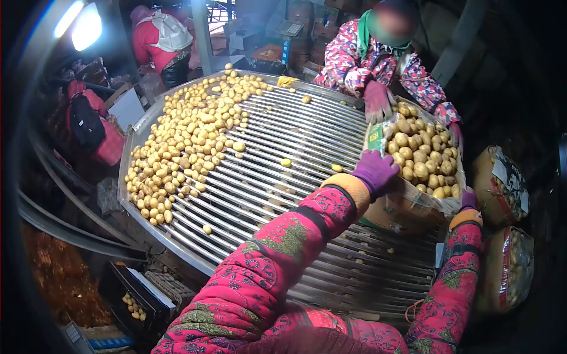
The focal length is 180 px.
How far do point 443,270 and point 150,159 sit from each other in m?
1.055

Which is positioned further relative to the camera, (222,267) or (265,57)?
(265,57)

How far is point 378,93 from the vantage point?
1.629 feet

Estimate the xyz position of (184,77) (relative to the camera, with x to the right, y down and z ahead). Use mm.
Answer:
(-1104, -1047, 1401)

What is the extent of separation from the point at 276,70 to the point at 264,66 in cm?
12.2

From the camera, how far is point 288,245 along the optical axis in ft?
0.805

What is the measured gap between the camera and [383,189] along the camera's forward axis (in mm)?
366

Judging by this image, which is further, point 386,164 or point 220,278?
point 386,164

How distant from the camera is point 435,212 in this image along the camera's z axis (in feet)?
1.220

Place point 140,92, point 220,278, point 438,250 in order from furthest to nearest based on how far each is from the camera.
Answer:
1. point 140,92
2. point 438,250
3. point 220,278

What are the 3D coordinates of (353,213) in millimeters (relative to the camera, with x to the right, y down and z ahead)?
(110, 62, 313)

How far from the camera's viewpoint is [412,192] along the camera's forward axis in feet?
1.244

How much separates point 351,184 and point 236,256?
0.749 feet

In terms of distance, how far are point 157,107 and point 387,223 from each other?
130.7cm

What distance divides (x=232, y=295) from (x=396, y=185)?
408 mm

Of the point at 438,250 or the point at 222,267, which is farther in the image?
the point at 438,250

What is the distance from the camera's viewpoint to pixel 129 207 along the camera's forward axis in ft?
1.691

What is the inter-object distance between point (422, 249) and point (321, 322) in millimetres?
590

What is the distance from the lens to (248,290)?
0.186 metres

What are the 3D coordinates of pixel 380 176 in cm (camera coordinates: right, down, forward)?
(18.5, -0.6, 35.2)

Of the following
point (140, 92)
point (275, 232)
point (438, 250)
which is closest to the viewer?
point (275, 232)

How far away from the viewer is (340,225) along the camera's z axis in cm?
29.9

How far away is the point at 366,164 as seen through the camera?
1.235 ft
